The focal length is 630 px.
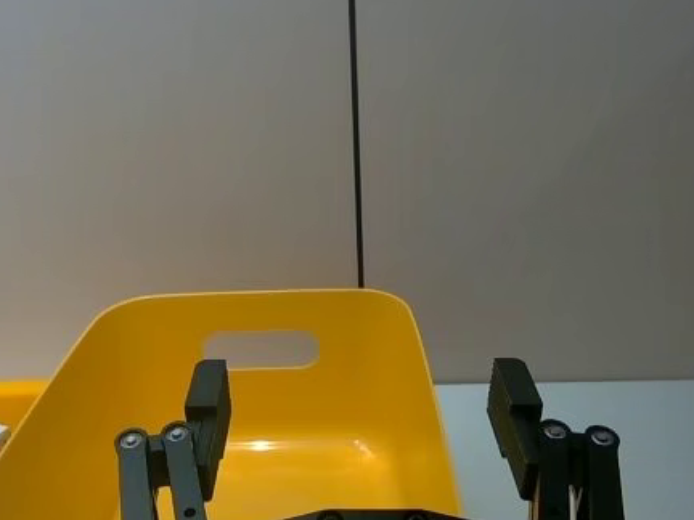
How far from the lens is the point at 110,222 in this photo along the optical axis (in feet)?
1.515

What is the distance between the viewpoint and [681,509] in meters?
0.396

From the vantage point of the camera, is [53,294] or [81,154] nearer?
[81,154]

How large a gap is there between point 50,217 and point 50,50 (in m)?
0.122

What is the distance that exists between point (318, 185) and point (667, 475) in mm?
303

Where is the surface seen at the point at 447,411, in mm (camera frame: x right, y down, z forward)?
(76, 116, 485)

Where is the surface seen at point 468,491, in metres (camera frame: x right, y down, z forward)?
(0.077, 0.149, 0.408)

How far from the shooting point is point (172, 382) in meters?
0.437

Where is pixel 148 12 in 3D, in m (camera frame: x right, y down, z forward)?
(-0.127, -0.159, 0.397)

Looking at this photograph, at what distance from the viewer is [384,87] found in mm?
417

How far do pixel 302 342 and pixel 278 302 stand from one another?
0.290 feet

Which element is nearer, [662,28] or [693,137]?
[662,28]

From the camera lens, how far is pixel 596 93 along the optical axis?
417 mm

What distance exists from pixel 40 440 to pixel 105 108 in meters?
0.225

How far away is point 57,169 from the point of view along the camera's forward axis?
444 mm

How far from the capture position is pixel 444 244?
1.532ft

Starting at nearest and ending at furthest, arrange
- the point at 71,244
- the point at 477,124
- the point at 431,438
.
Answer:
1. the point at 431,438
2. the point at 477,124
3. the point at 71,244

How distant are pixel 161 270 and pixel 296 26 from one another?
0.680ft

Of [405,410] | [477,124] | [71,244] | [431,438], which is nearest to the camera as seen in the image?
[431,438]

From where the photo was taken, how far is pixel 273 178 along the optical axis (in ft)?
1.463

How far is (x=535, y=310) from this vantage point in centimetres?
49.0

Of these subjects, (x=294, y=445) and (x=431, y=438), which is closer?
(x=431, y=438)

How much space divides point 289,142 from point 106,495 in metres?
0.258
